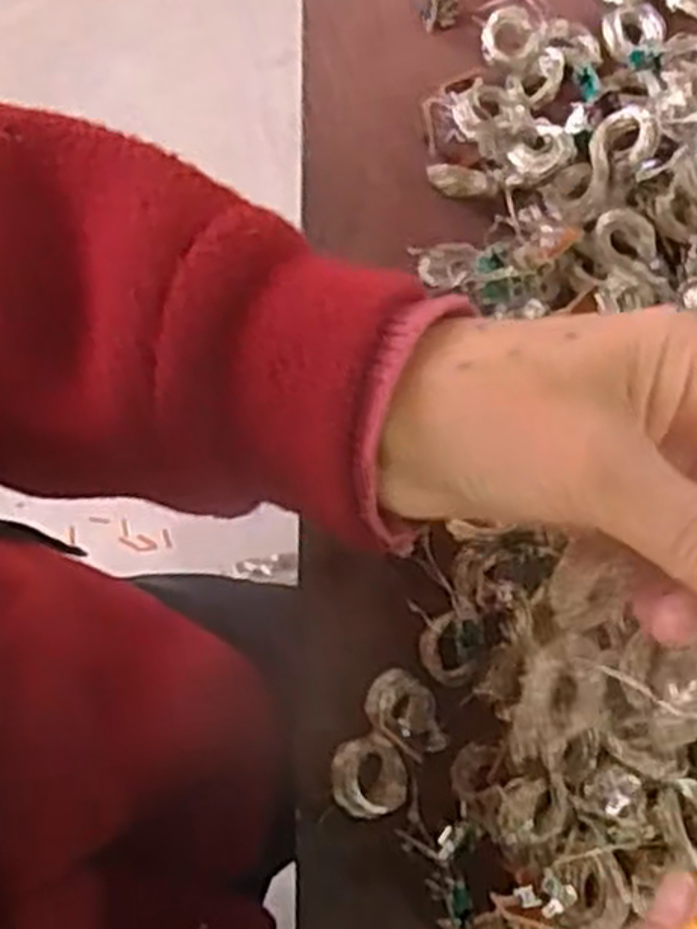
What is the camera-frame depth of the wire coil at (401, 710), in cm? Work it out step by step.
Edge pixels: (406, 670), (406, 751)
Real size parallel to the image plane: about 3.0 cm
Apparent size = 751 - 670 = 81 px
Focal length: about 1060 px
Depth = focal length * real size / apparent size = 1060 * 3.0 / 81 = 39.3 cm
